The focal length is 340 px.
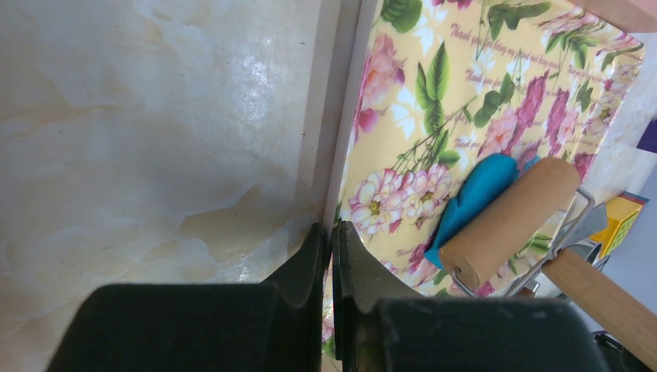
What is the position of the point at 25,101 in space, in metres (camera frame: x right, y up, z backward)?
(-0.071, 0.019, -0.076)

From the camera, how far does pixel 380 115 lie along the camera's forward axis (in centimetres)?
14.1

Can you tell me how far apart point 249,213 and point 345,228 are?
0.124ft

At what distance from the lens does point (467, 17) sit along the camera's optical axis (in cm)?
14.7

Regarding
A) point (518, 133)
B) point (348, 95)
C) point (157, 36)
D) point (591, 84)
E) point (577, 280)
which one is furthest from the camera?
point (591, 84)

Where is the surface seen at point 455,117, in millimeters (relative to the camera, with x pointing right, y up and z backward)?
(63, 35, -172)

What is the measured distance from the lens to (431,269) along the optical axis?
0.748 ft

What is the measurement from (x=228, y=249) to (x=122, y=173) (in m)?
0.047

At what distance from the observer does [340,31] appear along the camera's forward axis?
0.117 meters

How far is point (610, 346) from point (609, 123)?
350 millimetres

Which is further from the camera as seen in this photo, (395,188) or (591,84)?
(591,84)

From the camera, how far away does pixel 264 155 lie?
119 mm

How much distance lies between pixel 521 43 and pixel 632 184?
54.5cm

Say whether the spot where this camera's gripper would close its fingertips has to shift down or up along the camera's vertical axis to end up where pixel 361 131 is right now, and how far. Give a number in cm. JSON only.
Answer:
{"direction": "up", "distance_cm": 4.2}

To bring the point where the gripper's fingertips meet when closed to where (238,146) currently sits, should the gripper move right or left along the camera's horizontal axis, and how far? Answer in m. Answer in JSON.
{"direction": "left", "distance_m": 0.032}

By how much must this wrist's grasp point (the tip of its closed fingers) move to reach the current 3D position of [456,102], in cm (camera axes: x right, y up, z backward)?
(6.2, 6.1, -1.8)

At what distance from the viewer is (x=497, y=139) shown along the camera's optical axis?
0.206 m

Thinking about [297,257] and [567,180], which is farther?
[567,180]

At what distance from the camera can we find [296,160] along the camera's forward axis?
0.420 ft

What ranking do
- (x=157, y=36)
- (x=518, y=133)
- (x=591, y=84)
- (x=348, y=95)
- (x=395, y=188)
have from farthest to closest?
(x=591, y=84)
(x=518, y=133)
(x=395, y=188)
(x=348, y=95)
(x=157, y=36)

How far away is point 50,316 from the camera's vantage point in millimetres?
98

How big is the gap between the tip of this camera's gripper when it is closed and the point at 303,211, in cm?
1.8

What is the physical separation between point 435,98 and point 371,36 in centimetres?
5.4

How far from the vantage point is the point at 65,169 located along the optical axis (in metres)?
0.085

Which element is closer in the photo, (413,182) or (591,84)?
(413,182)

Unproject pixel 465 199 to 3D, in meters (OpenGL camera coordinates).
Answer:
(0.080, -0.008, -0.204)
